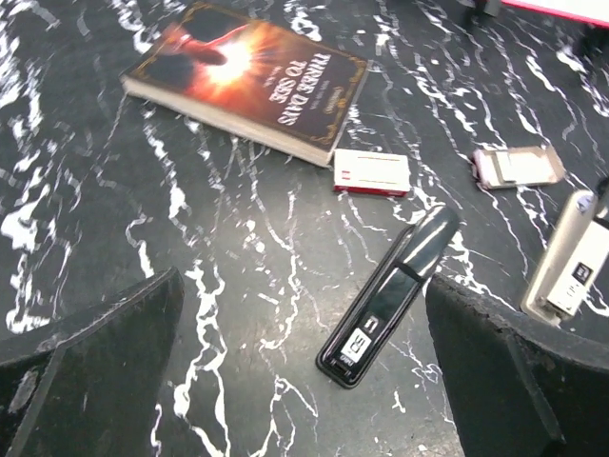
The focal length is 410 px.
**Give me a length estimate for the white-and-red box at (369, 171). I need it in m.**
0.070 m.

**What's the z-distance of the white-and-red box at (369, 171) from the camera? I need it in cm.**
37.8 cm.

